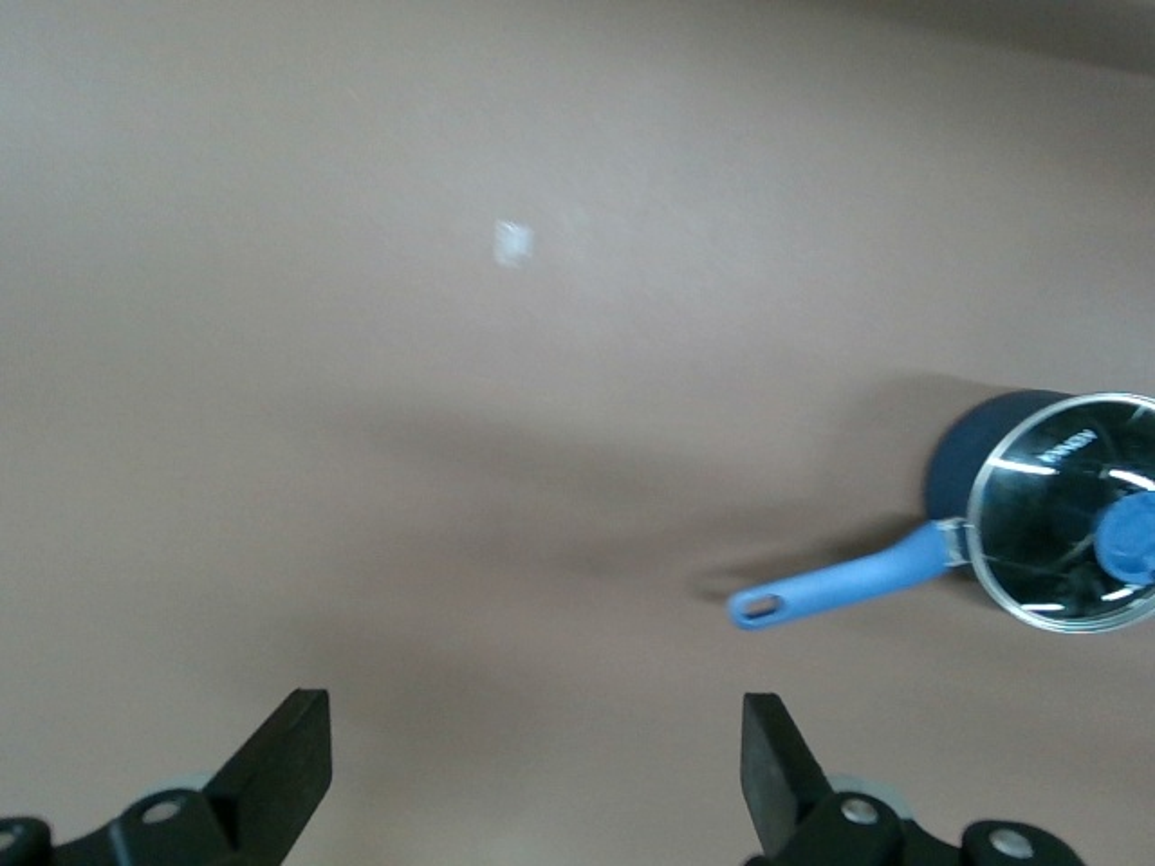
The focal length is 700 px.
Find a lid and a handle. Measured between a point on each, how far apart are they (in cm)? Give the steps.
Lid: pixel (1074, 515), depth ≈ 46.7 cm
Handle: pixel (849, 585), depth ≈ 47.0 cm
Difference in the image plane ≈ 15.9 cm
Depth difference = 47.0 − 46.7 = 0.3 cm
Total distance = √(difference in the image plane² + depth difference²) = √(15.9² + 0.3²) = 15.9 cm
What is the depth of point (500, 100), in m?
0.511
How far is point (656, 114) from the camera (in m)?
0.510
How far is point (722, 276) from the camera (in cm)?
52.9
